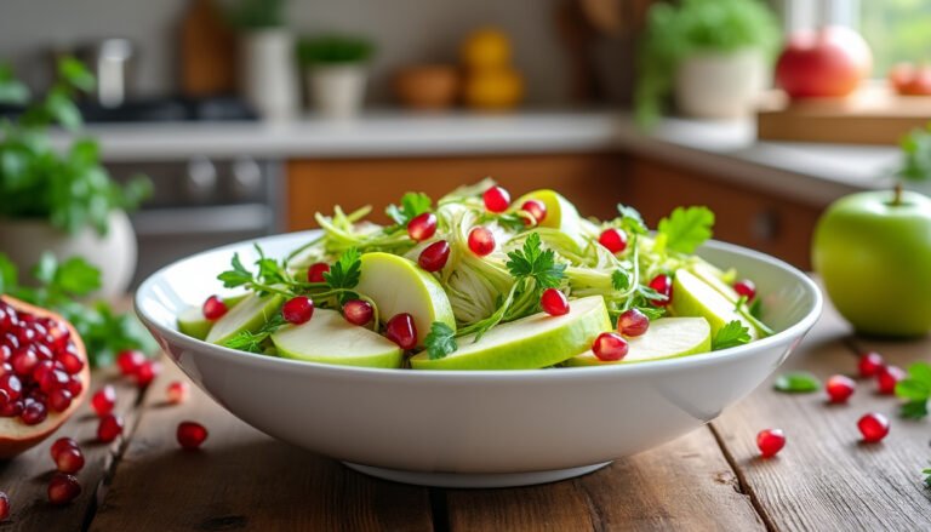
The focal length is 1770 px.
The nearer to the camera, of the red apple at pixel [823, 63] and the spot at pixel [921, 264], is the spot at pixel [921, 264].
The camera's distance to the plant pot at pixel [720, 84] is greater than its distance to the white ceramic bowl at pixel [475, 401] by 41 in.
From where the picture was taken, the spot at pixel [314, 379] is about 28 in away.
